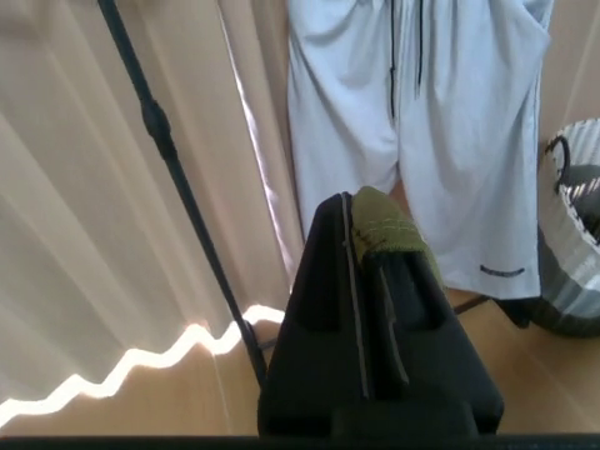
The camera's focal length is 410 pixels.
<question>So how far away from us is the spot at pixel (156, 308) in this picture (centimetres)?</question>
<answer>about 116.1 centimetres</answer>
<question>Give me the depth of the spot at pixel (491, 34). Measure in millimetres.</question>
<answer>about 602 millimetres</answer>
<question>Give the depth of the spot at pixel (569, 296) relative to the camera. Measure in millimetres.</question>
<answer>about 952 millimetres</answer>
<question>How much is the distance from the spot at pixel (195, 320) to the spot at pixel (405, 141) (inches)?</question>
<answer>about 33.6 inches</answer>
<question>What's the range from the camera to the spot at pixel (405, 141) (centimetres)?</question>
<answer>about 80.7 centimetres</answer>
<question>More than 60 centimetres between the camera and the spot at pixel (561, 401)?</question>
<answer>yes</answer>
